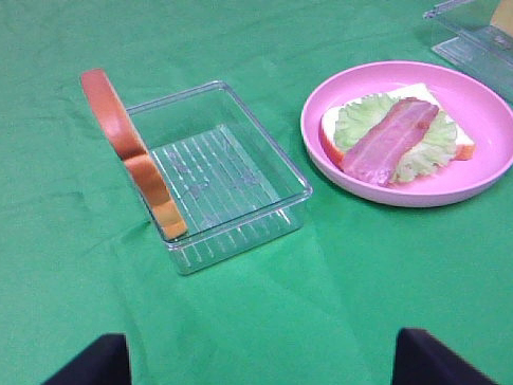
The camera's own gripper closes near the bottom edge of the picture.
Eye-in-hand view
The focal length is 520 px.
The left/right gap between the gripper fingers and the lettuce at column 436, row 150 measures 17.2 cm to the right.
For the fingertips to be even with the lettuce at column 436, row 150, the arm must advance 38.4 cm.
